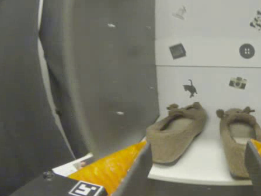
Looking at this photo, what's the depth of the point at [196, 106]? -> about 19.1 inches
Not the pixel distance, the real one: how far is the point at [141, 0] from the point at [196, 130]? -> about 14.1 inches
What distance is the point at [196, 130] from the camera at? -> about 15.3 inches
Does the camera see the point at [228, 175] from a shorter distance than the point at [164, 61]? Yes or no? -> yes
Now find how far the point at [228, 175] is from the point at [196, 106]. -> about 9.3 inches
